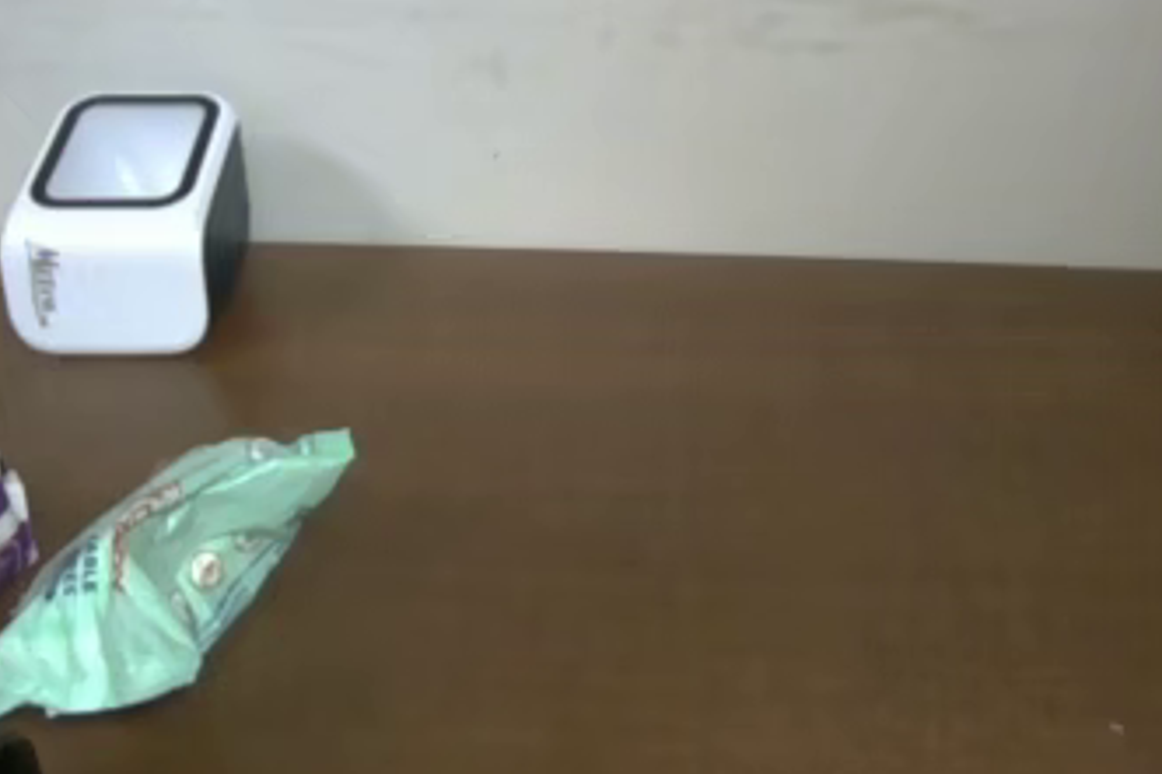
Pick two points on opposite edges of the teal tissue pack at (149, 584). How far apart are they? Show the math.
True size ≈ 5.0 cm
Opposite edges: (84, 536), (218, 636)
Apparent size = √((218 − 84)² + (636 − 536)²) = 167 px
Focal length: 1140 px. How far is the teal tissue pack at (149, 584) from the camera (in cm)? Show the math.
Depth = focal length × true size ÷ apparent size = 1140 × 5.0 ÷ 167 = 34.1 cm
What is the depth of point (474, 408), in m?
0.486
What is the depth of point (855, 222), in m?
0.616
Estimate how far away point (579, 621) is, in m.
0.368
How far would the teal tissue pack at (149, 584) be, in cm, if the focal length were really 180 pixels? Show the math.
Depth = focal length × true size ÷ apparent size = 180 × 5.0 ÷ 167 = 5.4 cm
